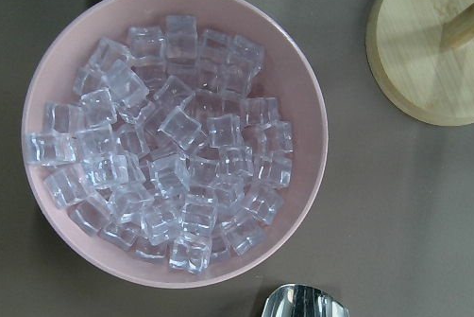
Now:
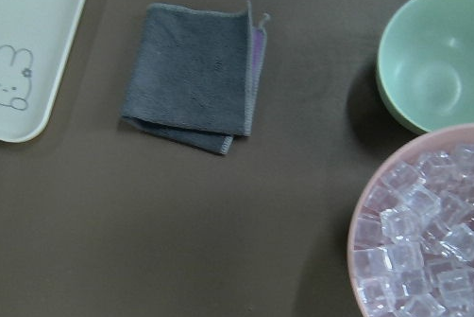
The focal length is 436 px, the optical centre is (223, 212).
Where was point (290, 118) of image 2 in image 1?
[24, 7]
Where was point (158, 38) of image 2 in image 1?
out of view
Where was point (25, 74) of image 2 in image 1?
out of view
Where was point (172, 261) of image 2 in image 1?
out of view
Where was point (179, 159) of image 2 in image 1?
out of view
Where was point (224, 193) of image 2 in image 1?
out of view
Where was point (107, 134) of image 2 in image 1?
out of view
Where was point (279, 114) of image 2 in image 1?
[10, 3]
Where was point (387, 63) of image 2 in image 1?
out of view
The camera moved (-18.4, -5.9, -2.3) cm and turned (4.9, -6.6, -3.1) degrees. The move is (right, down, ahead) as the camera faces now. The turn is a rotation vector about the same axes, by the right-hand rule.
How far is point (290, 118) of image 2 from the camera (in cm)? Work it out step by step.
In image 1: (24, 7)
Lens distortion: small
With the camera's turn undone = (24, 7) rotated by (-4.9, 6.6, 3.1) degrees = (97, 50)
Parallax in x = 97 - 290 = -193 px
Pixels from centre = 97 - 223 = -126 px
Depth = (focal length * move right - pixels from centre * move ahead) / parallax = (436 * (-18.4) - (-126) * (-2.3)) / (-193) = (-8022.4 - 289.8) / (-193) = -8312.2 / (-193) = 43.1 cm
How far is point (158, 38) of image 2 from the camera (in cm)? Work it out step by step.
In image 1: out of view, so can't triangulate
Depth by eye ≈ 43.4 cm
